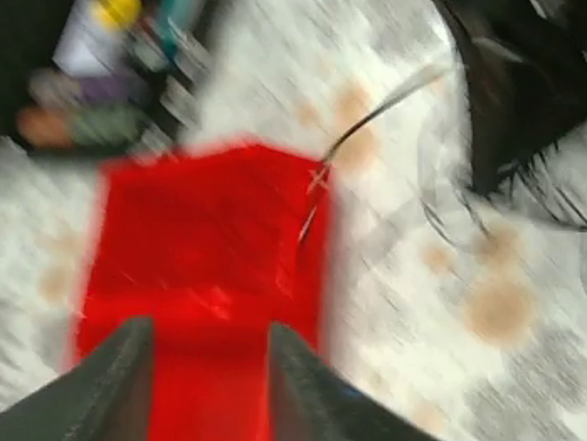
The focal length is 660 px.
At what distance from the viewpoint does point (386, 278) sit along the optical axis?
1.516 feet

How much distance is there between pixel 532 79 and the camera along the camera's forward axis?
0.299 metres

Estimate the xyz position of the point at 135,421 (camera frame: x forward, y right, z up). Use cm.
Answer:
(10.3, -2.5, -3.2)

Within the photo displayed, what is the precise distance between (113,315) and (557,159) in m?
0.315

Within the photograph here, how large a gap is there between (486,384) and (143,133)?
364mm

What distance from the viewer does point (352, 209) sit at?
49.6 cm

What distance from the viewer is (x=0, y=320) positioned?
0.647 metres

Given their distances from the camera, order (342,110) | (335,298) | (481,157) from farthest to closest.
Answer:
(342,110) > (335,298) > (481,157)

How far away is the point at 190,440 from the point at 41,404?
418 mm

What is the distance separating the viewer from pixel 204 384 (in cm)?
49.5

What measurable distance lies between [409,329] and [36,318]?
1.230 feet

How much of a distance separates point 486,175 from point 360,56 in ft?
0.790

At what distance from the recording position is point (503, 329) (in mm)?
412

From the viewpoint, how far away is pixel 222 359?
494 mm

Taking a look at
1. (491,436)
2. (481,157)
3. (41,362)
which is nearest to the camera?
(481,157)

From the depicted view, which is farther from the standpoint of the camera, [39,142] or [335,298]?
[39,142]

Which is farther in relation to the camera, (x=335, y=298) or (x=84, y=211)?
(x=84, y=211)

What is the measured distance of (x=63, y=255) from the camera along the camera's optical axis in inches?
25.10

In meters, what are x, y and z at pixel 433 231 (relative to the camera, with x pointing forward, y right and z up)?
(0.459, 0.093, -0.008)

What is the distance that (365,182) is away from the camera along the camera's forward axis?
0.500m

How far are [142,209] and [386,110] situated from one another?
0.686 ft

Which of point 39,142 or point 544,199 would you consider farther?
point 39,142

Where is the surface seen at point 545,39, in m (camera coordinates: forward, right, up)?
(0.276, 0.098, 0.071)
